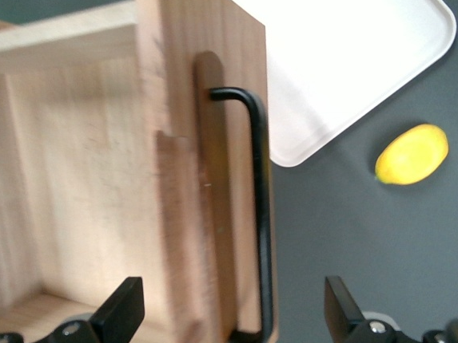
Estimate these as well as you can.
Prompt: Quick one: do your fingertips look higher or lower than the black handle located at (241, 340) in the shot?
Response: Higher.

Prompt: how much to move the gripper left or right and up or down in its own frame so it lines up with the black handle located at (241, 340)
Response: 0.004 m to the right, 0.057 m down.

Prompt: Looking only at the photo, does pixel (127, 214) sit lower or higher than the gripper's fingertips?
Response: Higher.

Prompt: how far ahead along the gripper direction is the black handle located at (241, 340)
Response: Roughly 0.034 m.

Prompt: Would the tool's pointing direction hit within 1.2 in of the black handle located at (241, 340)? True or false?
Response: false

